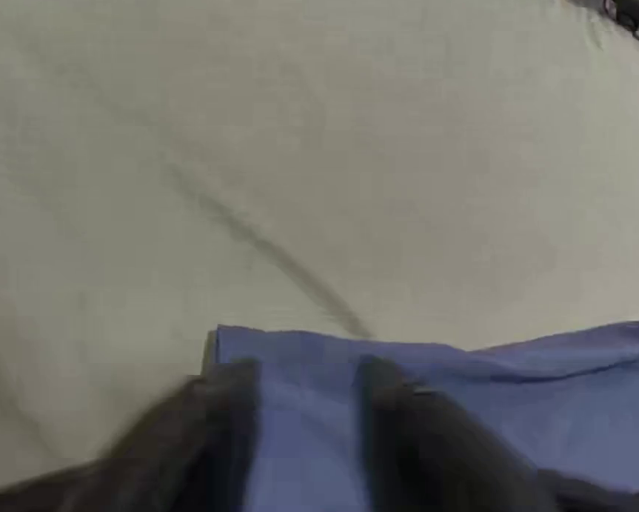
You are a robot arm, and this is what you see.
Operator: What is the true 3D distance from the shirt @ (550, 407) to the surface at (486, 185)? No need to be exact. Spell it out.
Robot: eighteen centimetres
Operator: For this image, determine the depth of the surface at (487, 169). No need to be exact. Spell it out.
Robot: thirty-two centimetres
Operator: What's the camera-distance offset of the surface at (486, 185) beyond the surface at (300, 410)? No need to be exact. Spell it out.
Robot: twelve centimetres
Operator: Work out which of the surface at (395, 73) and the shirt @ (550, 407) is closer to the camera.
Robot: the shirt @ (550, 407)
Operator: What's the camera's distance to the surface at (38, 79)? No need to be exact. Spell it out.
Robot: twenty-two centimetres
